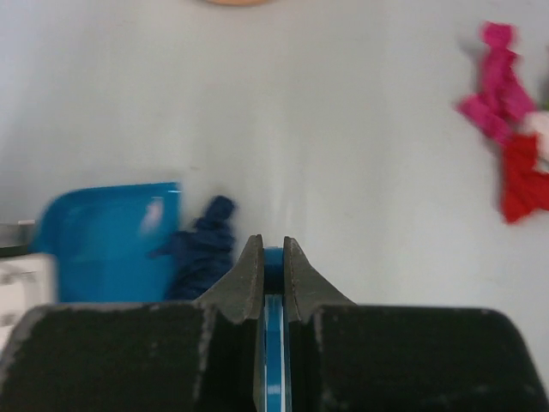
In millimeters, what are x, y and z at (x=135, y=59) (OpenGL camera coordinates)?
(-148, 154, -345)

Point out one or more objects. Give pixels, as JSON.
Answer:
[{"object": "thin blue handle", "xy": [273, 344]}]

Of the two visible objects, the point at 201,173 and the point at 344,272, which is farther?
the point at 201,173

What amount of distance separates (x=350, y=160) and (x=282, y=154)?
0.197 feet

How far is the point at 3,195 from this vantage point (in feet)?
1.008

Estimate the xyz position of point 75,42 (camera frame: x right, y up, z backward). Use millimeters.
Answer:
(-218, 179, -358)

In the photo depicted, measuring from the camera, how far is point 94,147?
0.317 m

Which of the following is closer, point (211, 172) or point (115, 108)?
point (211, 172)

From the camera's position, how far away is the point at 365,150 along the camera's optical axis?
29.5 cm

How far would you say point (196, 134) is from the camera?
1.026 feet

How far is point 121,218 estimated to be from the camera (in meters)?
0.294

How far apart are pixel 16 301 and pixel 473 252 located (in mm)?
303

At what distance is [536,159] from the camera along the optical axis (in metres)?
0.268

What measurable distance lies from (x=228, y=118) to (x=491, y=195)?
0.784 feet

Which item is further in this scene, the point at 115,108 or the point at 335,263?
the point at 115,108

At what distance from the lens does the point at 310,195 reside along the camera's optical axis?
0.287 m

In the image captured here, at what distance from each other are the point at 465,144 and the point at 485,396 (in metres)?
0.307

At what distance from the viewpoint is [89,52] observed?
0.352m
